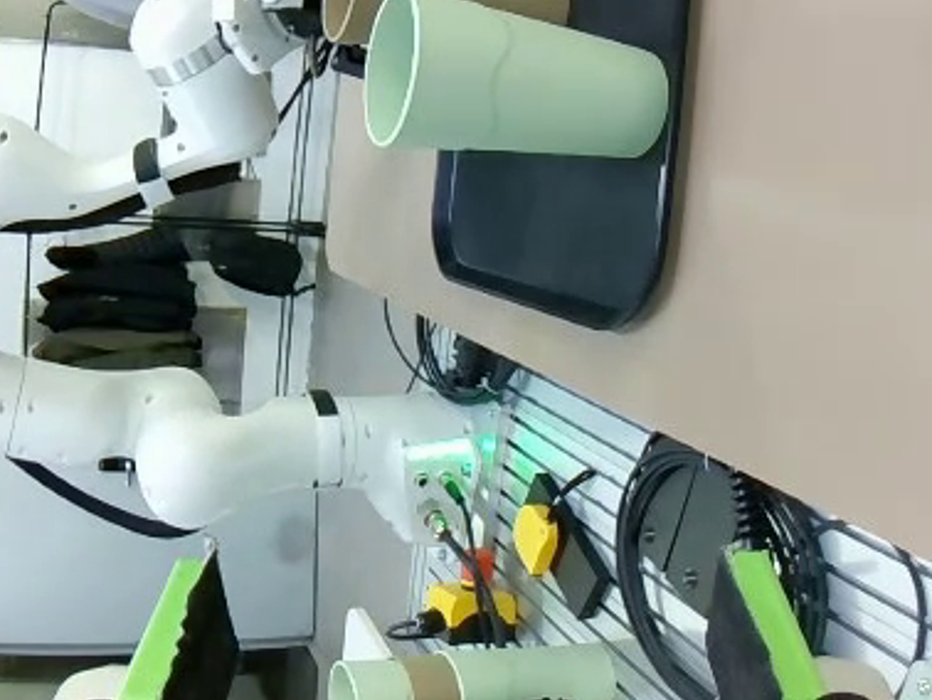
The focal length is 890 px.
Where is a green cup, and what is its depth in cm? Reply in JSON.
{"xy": [462, 72], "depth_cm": 43.3}
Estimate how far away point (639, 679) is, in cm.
74.5
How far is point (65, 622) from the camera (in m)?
4.255
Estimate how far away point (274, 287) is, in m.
4.171
